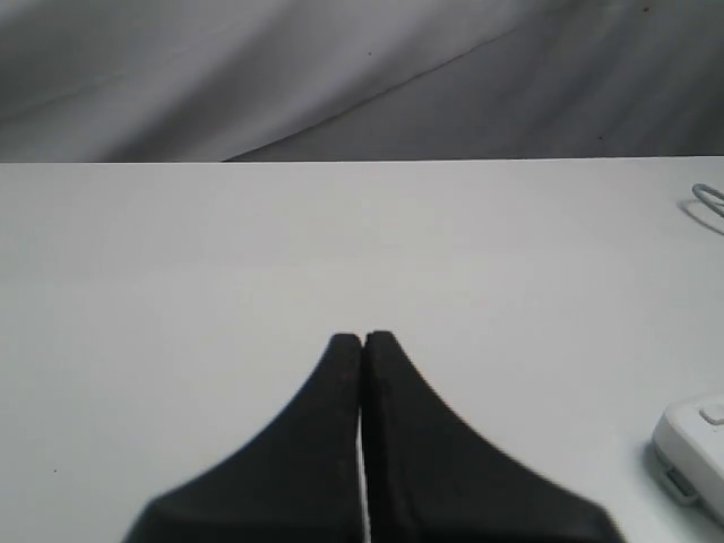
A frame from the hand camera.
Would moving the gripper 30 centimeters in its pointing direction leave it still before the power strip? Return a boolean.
false
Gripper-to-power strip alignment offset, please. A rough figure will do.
right: 18 centimeters / down: 13 centimeters
